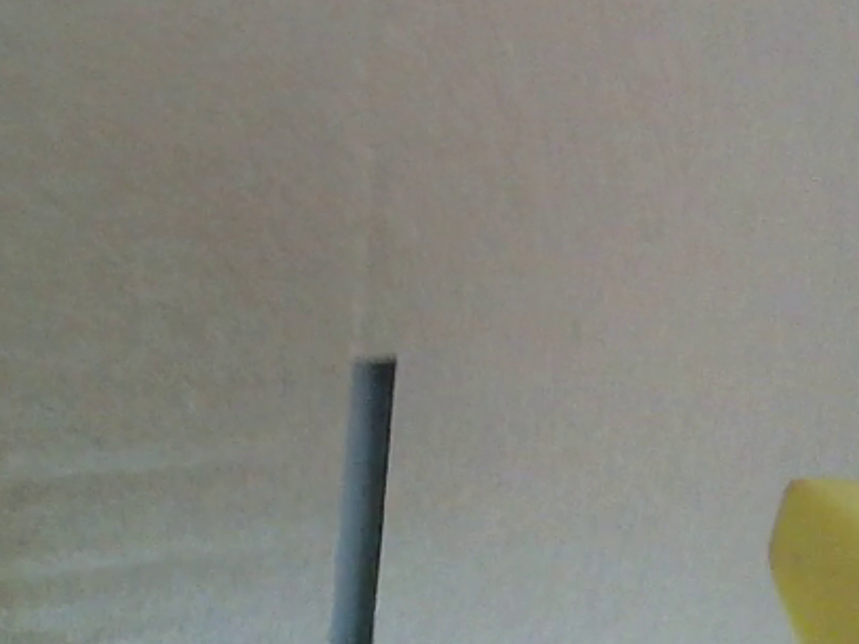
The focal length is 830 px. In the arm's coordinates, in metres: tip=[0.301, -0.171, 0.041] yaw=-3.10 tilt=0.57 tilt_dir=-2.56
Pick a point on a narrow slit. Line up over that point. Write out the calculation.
Narrow slit: pixel (372, 376)
Where the gripper would land: (276, 446)
Error right in the image: about 0.015 m
Error up in the image: about 0.007 m
Image right, in the arm's axes = (cos(yaw), sin(yaw)) = (cos(-3.10), sin(-3.10)) = (-0.999, -0.042)
Image up, in the arm's axes = (-sin(yaw), cos(yaw)) = (0.042, -0.999)
Move = error right * image right + error up * image up = 0.015 * (-0.999, -0.042) + 0.007 * (0.042, -0.999) = (-0.015, -0.008) m
New position = tip + move = (0.301, -0.171) + (-0.015, -0.008) = (0.286, -0.179) m
Length of the move = sqrt((-0.015)^2 + (-0.008)^2) = 0.017 m
Lined up before the move (within 0.02 m)? 0.017 < 0.02, so yes
